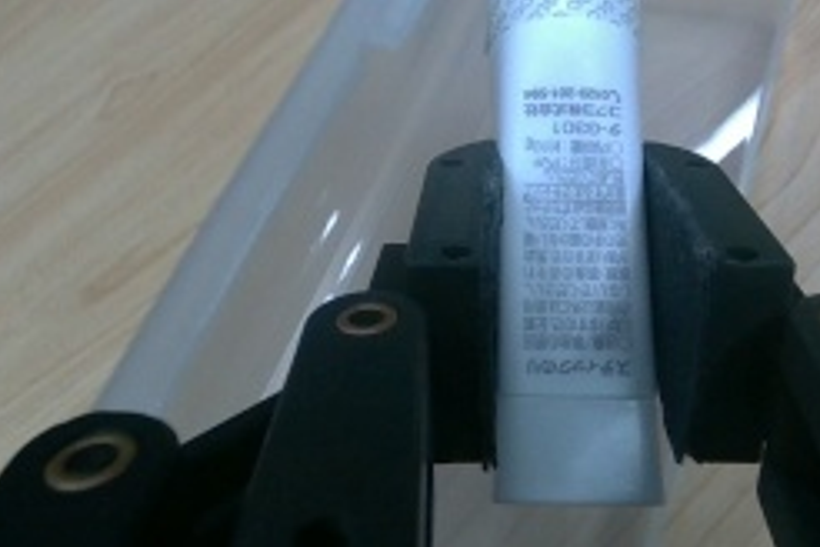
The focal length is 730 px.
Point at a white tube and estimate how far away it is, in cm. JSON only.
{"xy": [568, 185], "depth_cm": 9.8}
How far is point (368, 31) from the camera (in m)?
0.09
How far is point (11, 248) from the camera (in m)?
0.20
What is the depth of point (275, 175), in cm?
8.1
